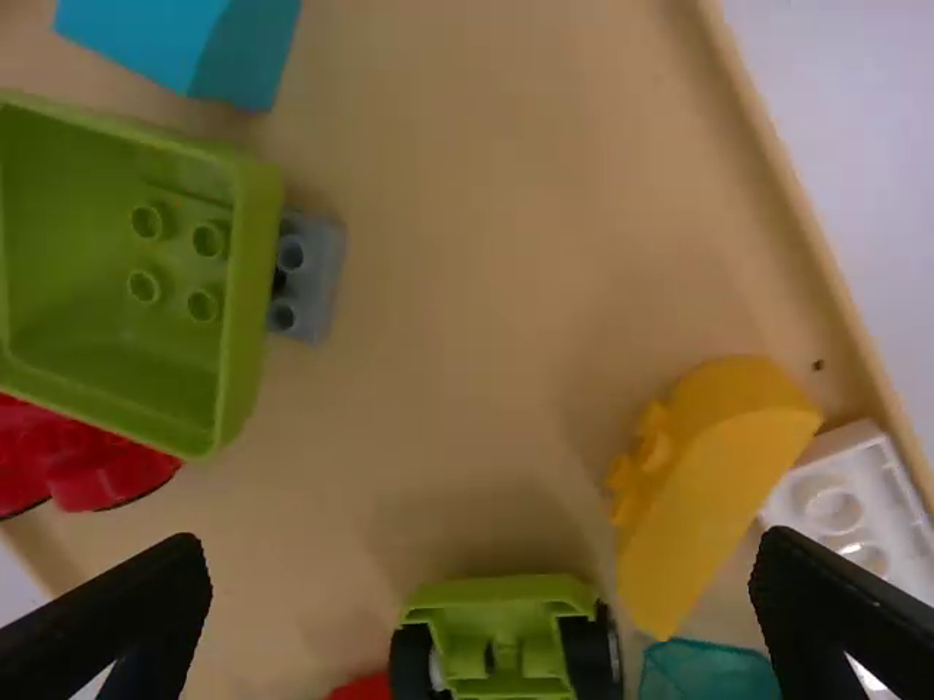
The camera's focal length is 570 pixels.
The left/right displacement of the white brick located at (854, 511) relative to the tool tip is 8.6 cm to the right.
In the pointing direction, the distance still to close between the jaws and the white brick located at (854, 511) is 3.1 cm.
